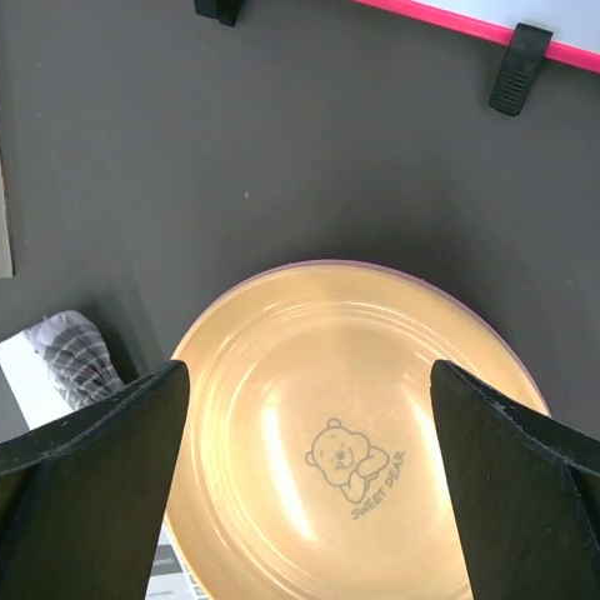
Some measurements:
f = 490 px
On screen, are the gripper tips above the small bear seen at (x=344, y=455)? yes
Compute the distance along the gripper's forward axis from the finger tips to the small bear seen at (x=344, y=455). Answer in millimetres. 18
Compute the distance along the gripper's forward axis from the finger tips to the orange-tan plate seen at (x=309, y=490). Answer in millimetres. 8
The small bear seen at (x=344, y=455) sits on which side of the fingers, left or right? right
